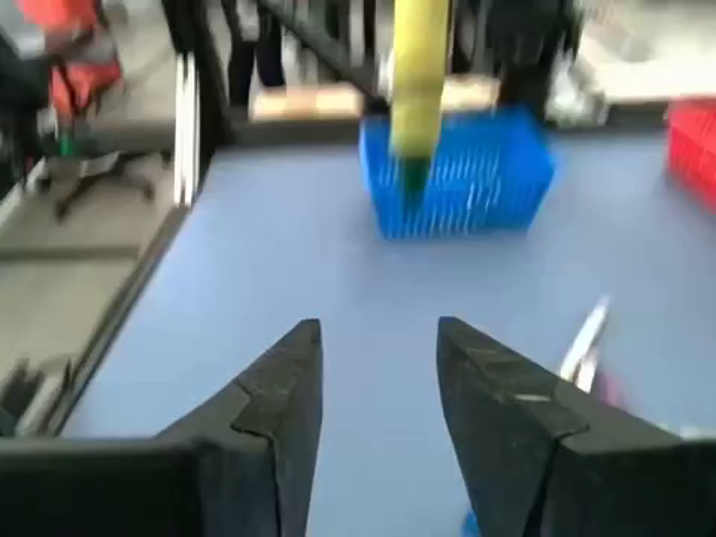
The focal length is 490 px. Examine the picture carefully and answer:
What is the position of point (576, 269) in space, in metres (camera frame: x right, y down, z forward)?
(0.164, 0.000, 0.374)

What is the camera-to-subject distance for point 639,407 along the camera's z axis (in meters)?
0.28

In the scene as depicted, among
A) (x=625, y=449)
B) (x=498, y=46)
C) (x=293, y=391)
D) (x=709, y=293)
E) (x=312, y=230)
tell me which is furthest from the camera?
(x=498, y=46)

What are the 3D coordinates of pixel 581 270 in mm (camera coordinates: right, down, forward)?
(166, 2, 372)

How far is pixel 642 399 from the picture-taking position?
283 mm

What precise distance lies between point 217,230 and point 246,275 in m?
0.08

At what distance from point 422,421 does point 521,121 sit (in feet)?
1.00

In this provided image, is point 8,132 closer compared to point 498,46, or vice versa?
point 498,46

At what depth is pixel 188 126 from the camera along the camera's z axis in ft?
1.66

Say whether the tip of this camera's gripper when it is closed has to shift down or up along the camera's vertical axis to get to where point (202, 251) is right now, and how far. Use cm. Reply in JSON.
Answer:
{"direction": "up", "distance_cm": 3.3}

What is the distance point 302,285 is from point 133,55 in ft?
12.87

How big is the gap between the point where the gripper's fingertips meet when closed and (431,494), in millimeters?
170

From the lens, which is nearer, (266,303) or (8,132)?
(266,303)

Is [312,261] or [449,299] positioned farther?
[312,261]

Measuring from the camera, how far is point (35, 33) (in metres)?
1.87

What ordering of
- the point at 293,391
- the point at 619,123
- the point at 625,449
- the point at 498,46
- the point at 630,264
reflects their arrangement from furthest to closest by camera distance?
the point at 619,123, the point at 498,46, the point at 630,264, the point at 293,391, the point at 625,449

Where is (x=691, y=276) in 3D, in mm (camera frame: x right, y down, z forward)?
(239, 6, 360)

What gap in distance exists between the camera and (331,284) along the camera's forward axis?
1.247ft

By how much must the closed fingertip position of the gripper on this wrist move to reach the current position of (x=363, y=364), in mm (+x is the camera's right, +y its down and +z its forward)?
(-2, 44, 204)

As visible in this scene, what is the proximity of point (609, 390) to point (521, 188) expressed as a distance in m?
0.17

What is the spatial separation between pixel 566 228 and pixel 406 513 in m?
0.28

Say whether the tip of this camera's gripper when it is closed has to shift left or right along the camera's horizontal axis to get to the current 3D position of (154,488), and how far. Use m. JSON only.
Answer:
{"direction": "left", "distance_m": 0.019}

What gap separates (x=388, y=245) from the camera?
0.41 metres

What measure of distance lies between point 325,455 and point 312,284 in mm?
148

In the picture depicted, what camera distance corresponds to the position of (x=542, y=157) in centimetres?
41.0

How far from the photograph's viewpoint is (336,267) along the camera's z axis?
0.40 m

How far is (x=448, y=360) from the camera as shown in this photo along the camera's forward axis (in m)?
0.10
